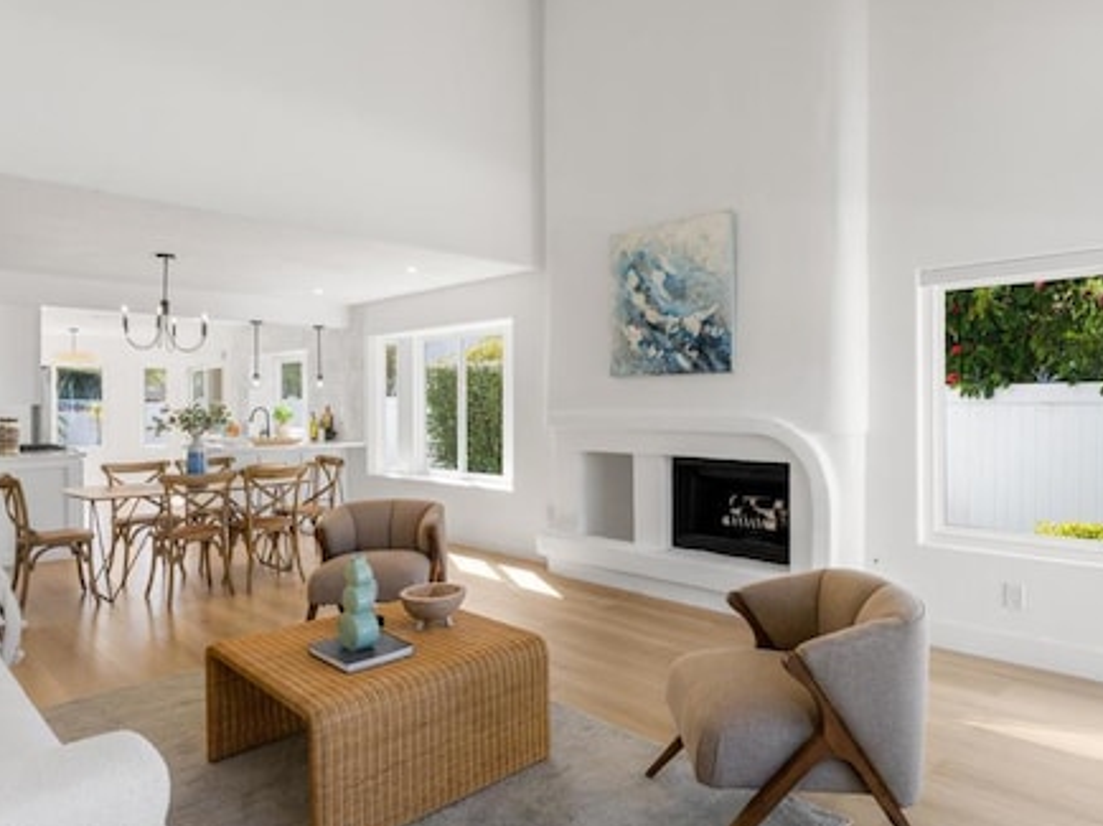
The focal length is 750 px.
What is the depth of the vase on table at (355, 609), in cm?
252.5
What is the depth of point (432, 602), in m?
2.775
